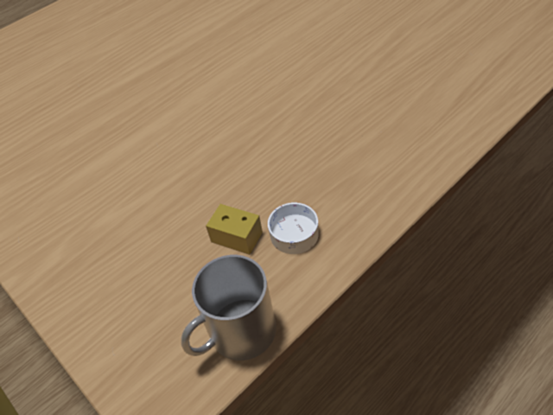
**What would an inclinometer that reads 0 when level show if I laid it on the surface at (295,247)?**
About 89°

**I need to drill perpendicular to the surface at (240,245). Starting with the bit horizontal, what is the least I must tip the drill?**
About 0°

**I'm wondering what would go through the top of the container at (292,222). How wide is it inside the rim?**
About 68 mm

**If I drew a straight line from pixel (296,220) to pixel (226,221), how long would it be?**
About 108 mm

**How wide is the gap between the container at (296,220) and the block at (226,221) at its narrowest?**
About 12 mm

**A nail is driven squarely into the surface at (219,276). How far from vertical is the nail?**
About 90°

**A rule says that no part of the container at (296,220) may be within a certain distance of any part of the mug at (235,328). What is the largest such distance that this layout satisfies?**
About 86 mm

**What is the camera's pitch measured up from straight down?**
About 40°

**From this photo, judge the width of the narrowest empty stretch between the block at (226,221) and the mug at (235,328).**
About 74 mm

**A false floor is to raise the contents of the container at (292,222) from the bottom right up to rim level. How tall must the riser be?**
About 26 mm

